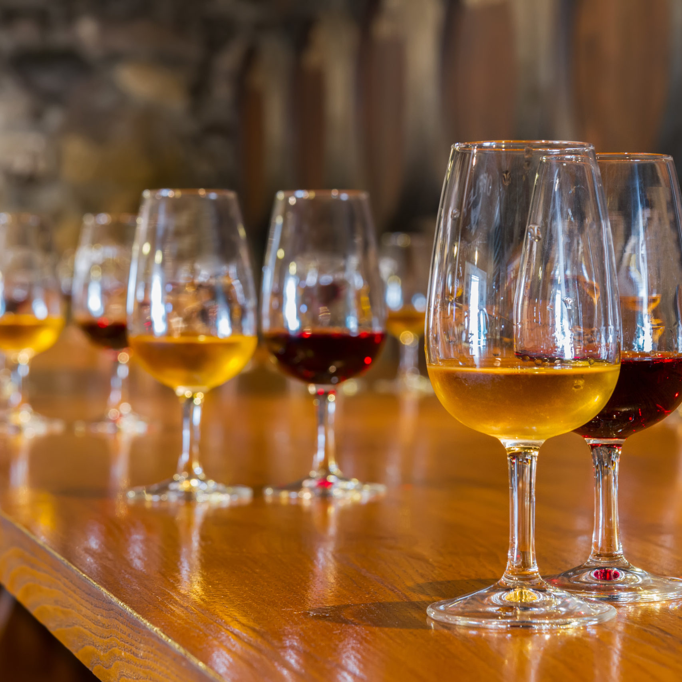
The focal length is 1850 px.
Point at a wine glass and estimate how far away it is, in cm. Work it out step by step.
Position in the image: (520, 337)
Edge pixels: (520, 141), (520, 624)
Size in the image = 624 - 141 = 483 px
Real size: about 15.5 cm
Depth = focal length * real size / size in the image = 1850 * 15.5 / 483 = 59.4 cm
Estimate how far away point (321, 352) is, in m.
0.87
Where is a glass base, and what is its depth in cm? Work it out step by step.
Position in the image: (520, 607)
Edge pixels: (426, 609), (616, 611)
Size in the image = sqrt((616 - 426)^2 + (611 - 609)^2) = 190 px
Real size: about 6.1 cm
Depth = focal length * real size / size in the image = 1850 * 6.1 / 190 = 59.4 cm
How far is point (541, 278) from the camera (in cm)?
59.3
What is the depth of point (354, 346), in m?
0.88
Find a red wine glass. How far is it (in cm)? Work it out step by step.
Position in the image: (640, 359)
Edge pixels: (618, 601), (658, 156)
Size in the image = sqrt((658 - 618)^2 + (601 - 156)^2) = 447 px
Real size: about 15.6 cm
Depth = focal length * real size / size in the image = 1850 * 15.6 / 447 = 64.6 cm
